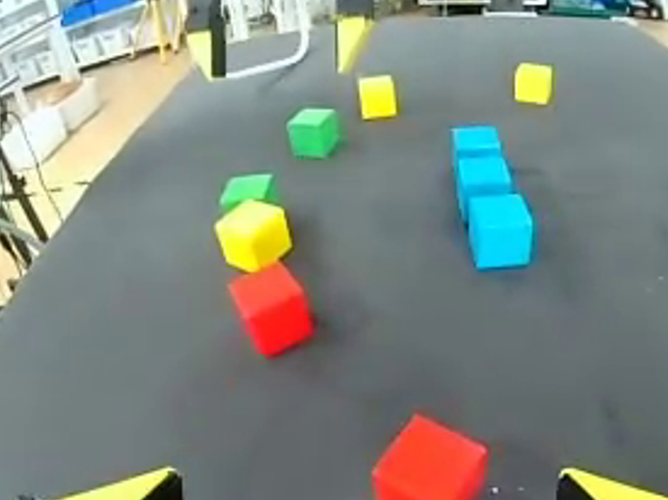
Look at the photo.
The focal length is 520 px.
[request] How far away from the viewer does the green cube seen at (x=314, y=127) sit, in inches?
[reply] Around 15.0 in.
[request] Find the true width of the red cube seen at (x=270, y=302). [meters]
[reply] Approximately 0.031 m.
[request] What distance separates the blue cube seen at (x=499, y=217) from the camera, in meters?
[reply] About 0.271 m from the camera.
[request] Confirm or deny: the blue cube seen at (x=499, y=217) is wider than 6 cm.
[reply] No
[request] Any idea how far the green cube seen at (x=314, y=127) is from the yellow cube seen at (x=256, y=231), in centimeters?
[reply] The distance is about 13.9 cm.
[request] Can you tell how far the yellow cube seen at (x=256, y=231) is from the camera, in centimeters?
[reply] 28.2 cm or so.
